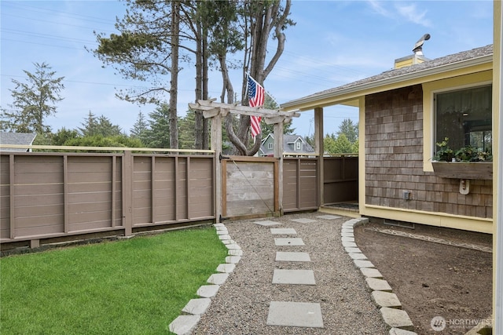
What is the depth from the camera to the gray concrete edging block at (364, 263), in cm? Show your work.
Opposite edges: (354, 263), (372, 263)
Real size across the view ≈ 19.0 cm
Apparent size = 372 - 354 = 18 px
Focal length ≈ 300 px
Depth = focal length × real size / apparent size = 300 × 19.0 / 18 = 316.7 cm
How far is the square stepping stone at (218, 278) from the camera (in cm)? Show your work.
Opposite edges: (207, 279), (227, 279)
Real size across the view ≈ 17.6 cm
Apparent size = 227 - 207 = 20 px
Depth = focal length × real size / apparent size = 300 × 17.6 / 20 = 264.0 cm
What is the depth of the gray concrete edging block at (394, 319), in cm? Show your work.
Opposite edges: (380, 309), (413, 326)
Real size across the view ≈ 25.2 cm
Apparent size = √((413 - 380)² + (326 - 309)²) = 37 px
Depth = focal length × real size / apparent size = 300 × 25.2 / 37 = 204.3 cm
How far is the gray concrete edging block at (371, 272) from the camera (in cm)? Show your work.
Opposite edges: (359, 269), (382, 276)
Real size across the view ≈ 23.3 cm
Apparent size = √((382 - 359)² + (276 - 269)²) = 24 px
Depth = focal length × real size / apparent size = 300 × 23.3 / 24 = 291.2 cm
